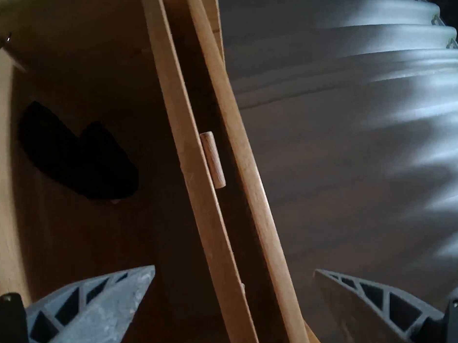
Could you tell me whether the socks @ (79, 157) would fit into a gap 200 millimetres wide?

yes

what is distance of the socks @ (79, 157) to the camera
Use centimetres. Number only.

25.2

